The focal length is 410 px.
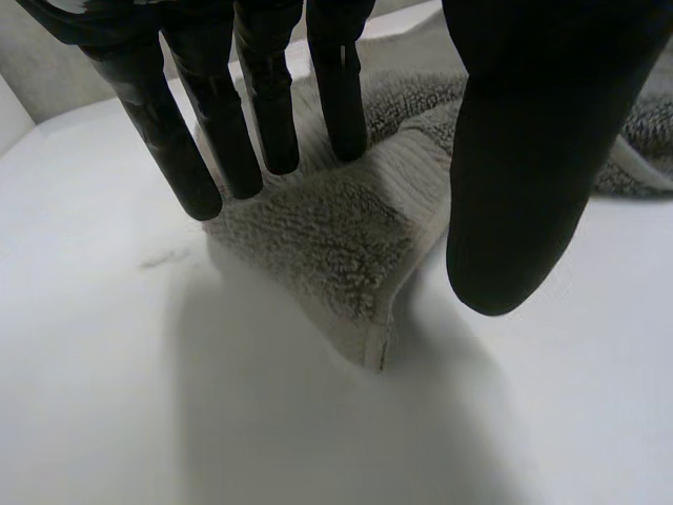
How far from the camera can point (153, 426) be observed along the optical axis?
144mm

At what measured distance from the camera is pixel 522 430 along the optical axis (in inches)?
4.85

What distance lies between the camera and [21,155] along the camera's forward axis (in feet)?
1.631

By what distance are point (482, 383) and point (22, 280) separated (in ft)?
0.842

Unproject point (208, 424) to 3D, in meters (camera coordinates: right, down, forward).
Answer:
(-0.044, 0.058, 0.141)

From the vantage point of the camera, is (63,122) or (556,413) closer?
(556,413)

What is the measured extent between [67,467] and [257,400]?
6.8cm

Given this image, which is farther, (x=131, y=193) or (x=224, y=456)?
(x=131, y=193)

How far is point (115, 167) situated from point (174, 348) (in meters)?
0.262

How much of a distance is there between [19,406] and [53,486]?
0.150ft

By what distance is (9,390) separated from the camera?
17.1cm

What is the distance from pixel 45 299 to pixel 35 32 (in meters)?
0.594

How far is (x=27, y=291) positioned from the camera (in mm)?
229

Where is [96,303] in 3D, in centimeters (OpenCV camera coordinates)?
(-11.9, 2.3, 20.2)

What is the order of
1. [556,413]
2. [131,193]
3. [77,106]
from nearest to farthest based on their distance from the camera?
[556,413] → [131,193] → [77,106]

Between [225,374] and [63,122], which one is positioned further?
[63,122]

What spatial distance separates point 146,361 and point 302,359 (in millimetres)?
65

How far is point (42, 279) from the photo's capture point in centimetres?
23.5

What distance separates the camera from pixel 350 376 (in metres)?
0.144

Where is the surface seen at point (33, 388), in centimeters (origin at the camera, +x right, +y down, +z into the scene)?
(-12.6, 5.5, 16.9)

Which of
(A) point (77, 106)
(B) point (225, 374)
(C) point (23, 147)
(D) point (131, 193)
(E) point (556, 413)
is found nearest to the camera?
(E) point (556, 413)

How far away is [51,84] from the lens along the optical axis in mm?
639

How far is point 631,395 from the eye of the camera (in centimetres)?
12.6
